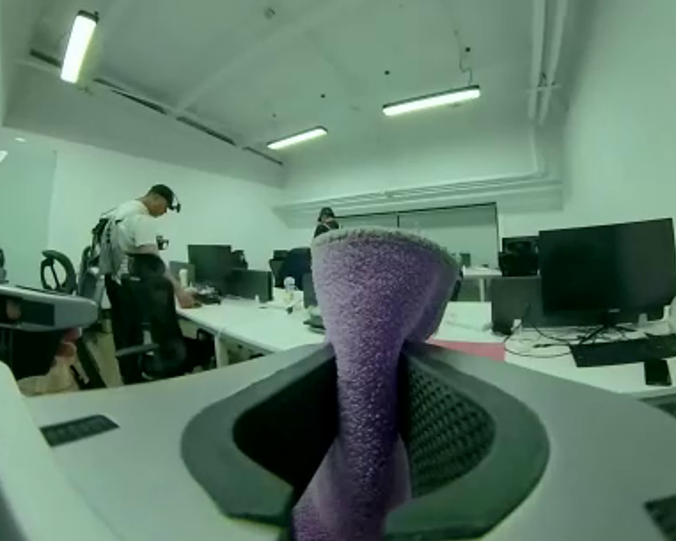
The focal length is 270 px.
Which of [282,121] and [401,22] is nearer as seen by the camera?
[401,22]

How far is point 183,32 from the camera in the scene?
2106 millimetres

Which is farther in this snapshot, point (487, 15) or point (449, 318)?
point (487, 15)

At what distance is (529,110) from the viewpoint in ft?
8.196

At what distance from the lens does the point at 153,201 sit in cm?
178.8

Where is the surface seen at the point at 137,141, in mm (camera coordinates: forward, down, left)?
(3368, -1805, 3161)

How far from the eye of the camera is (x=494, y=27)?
174.9 cm

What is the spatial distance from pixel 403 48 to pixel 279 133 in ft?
9.382

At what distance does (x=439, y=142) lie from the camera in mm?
3726

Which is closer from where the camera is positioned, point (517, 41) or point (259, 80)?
point (517, 41)

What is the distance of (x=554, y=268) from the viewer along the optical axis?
914mm

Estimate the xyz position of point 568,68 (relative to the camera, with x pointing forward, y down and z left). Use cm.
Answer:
(171.2, -207.3, -248.4)

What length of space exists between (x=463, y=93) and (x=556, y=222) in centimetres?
240.1

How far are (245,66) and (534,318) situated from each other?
3919 millimetres

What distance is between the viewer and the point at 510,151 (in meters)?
3.123

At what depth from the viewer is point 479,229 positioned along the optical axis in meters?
3.925

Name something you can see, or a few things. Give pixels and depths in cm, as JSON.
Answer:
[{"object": "cloth", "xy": [377, 295], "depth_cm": 9.8}]

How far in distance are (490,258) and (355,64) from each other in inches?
137.20
